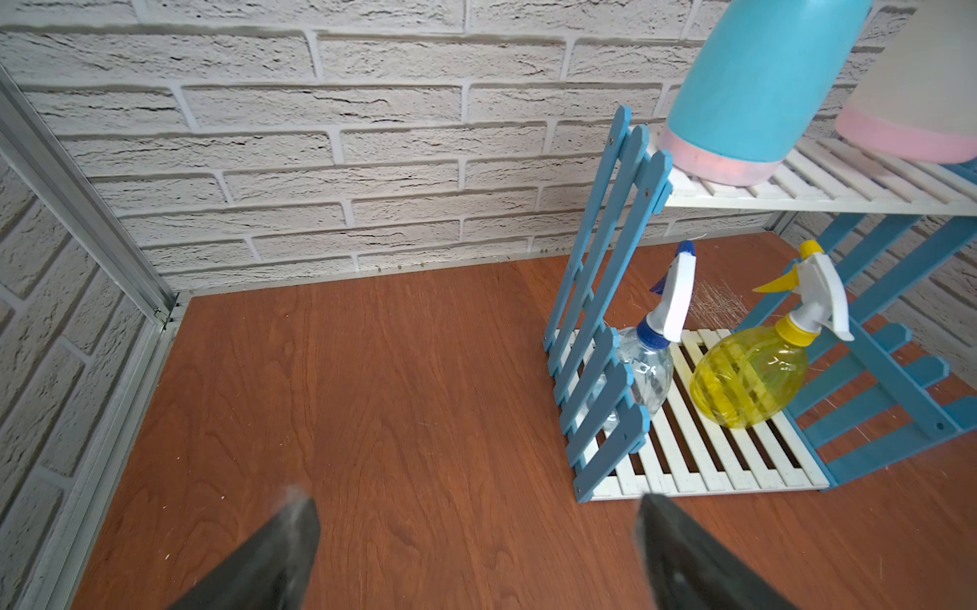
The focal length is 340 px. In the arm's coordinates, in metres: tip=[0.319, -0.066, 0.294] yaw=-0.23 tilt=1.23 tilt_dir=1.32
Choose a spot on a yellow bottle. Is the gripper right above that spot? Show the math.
Yellow bottle: pixel (751, 373)
Spot straight below the gripper: below the image
Offset right in the image ≈ 0.309 m
Offset up in the image ≈ 0.186 m
Image right, in the arm's axes = (cos(yaw), sin(yaw)) = (cos(-0.23), sin(-0.23)) = (0.974, -0.228)
Image up, in the arm's axes = (-sin(yaw), cos(yaw)) = (0.228, 0.974)
Move = offset right × image right + offset up × image up = 0.309 × (0.974, -0.228) + 0.186 × (0.228, 0.974) = (0.343, 0.111) m
New position = tip + move = (0.319, -0.066) + (0.343, 0.111) = (0.662, 0.045) m
Distance to move = √(0.343² + 0.111²) = 0.361 m
Lined up (within 0.02 m)? 0.361 ≥ 0.02, so no
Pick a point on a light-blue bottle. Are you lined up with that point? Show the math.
Light-blue bottle: pixel (768, 64)
Spot straight below the gripper: below the image
Offset right in the image ≈ 0.163 m
Offset up in the image ≈ 0.204 m
Image right, in the arm's axes = (cos(yaw), sin(yaw)) = (cos(-0.23), sin(-0.23)) = (0.974, -0.228)
Image up, in the arm's axes = (-sin(yaw), cos(yaw)) = (0.228, 0.974)
Move = offset right × image right + offset up × image up = 0.163 × (0.974, -0.228) + 0.204 × (0.228, 0.974) = (0.205, 0.162) m
New position = tip + move = (0.319, -0.066) + (0.205, 0.162) = (0.524, 0.096) m
Distance to move = √(0.205² + 0.162²) = 0.261 m
Lined up (within 0.02 m)? 0.261 ≥ 0.02, so no
